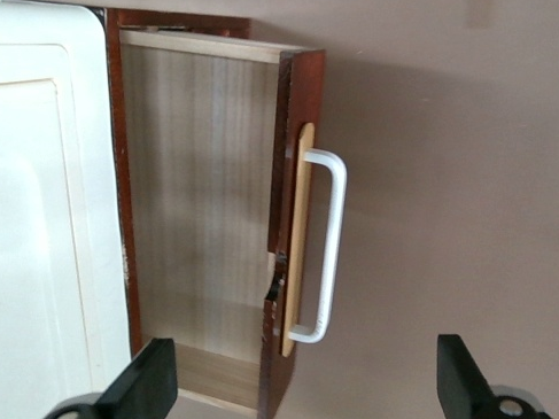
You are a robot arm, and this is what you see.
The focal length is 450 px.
How far do you have to raise or lower the gripper, in its own frame, to point straight at the white handle?

11.4 cm down

fingertips to the white handle, forward component along the gripper's pointing direction only?

19.9 cm

